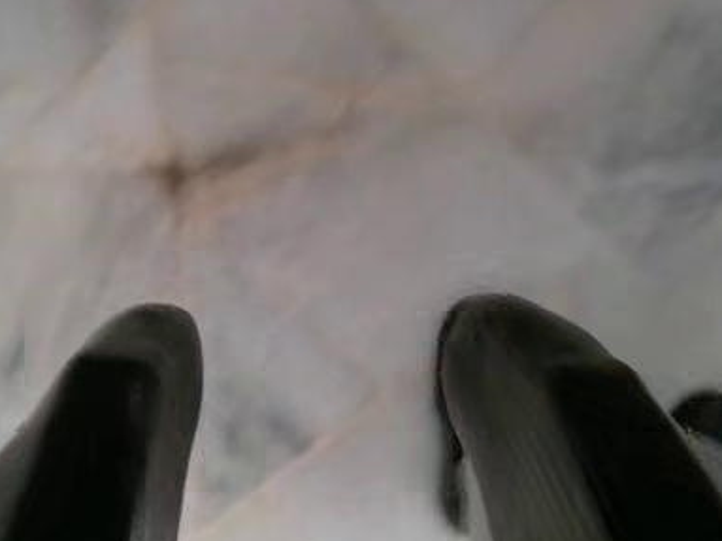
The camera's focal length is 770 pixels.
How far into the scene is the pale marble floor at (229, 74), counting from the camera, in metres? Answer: About 0.666 meters
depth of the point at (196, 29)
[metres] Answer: About 0.666 meters
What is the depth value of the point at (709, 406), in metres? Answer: About 0.677 meters
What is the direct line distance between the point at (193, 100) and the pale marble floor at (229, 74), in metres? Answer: About 0.039 meters
